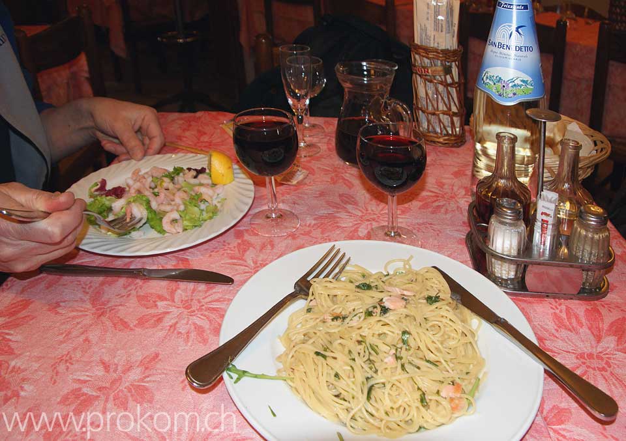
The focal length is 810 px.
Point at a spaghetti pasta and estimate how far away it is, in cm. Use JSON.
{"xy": [383, 351], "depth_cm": 71.5}
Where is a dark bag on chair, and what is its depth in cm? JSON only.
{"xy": [332, 53], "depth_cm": 136.7}
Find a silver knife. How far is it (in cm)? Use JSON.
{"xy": [141, 273], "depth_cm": 83.1}
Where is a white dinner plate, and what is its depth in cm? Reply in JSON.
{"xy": [152, 238], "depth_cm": 88.8}
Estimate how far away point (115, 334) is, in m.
0.771
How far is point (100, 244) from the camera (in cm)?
86.9
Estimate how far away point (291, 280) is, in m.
0.801
